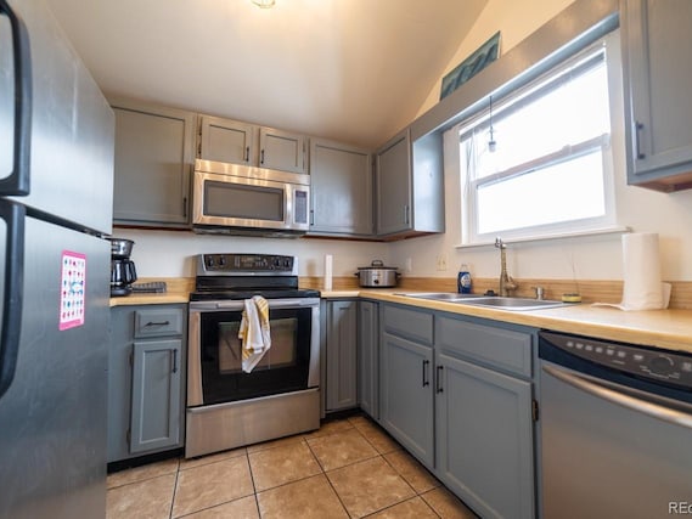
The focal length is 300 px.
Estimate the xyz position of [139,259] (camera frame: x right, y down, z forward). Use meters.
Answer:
(-1.50, 0.00, 2.27)

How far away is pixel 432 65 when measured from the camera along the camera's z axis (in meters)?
2.31

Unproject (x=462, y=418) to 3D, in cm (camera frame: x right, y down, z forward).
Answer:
(51, 69, 130)

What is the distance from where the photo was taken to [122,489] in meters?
1.56

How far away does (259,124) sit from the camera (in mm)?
2483

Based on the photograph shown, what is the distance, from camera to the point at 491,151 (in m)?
1.80

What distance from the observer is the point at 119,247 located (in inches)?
72.7

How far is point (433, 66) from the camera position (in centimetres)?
232

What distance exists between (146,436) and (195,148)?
182 centimetres

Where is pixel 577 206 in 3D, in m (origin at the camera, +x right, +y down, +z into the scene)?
(1.19, -0.27, 1.51)

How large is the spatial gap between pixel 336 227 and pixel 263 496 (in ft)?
5.97

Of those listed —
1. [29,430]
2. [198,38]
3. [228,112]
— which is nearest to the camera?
[29,430]

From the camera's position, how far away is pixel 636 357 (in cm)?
72

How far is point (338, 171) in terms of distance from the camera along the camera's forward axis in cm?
261

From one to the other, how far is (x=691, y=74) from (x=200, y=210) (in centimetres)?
236

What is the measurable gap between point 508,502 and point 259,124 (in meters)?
2.75

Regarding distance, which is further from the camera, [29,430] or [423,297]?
[423,297]

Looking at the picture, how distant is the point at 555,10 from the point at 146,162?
8.43 ft

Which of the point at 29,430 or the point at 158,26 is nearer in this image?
the point at 29,430

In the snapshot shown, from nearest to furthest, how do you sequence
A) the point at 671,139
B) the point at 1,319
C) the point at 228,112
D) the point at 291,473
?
the point at 1,319, the point at 671,139, the point at 291,473, the point at 228,112

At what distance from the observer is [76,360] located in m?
0.91

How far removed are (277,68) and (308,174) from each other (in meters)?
0.76
